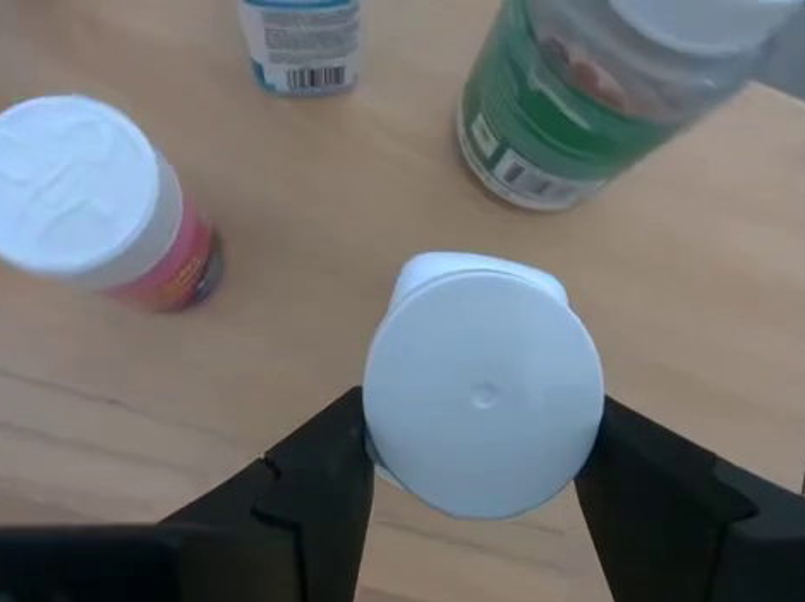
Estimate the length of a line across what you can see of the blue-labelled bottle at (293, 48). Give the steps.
Physical size ~ 3.6 cm
Endpoints: (248, 48), (361, 48)
Size in pixels = 361 - 248 = 113 px
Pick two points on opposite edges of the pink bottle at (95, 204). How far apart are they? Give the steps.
Physical size ~ 3.8 cm
Endpoints: (72, 284), (123, 113)
Size in pixels = sqrt((123 - 72)**2 + (284 - 113)**2) = 178 px
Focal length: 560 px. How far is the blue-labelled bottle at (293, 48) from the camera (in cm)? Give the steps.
Distance from the camera = focal length * physical size / size in pixels = 560 * 3.6 / 113 = 17.8 cm
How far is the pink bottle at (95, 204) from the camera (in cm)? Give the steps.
Distance from the camera = focal length * physical size / size in pixels = 560 * 3.8 / 178 = 12.0 cm
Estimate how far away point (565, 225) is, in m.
0.216
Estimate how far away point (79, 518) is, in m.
0.215
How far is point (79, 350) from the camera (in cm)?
18.3
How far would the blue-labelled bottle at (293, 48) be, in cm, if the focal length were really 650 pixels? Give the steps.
Distance from the camera = focal length * physical size / size in pixels = 650 * 3.6 / 113 = 20.7 cm
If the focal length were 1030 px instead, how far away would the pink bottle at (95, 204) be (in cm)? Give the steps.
Distance from the camera = focal length * physical size / size in pixels = 1030 * 3.8 / 178 = 22.0 cm
